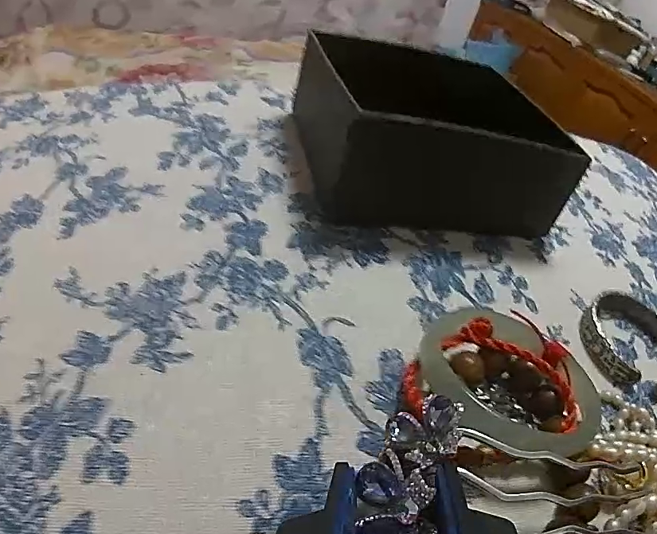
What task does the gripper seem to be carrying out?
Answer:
Picking up jewelry
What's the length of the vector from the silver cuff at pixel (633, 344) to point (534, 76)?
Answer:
183.2 cm
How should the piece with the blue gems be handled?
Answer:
Grip gently, avoid scratching the gems
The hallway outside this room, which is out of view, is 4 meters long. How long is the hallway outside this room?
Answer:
The hallway is 4 meters long.
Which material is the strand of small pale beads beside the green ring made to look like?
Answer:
Pearl
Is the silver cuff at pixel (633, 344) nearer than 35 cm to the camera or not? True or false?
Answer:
true
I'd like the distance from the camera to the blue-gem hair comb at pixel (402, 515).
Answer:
11.3 cm
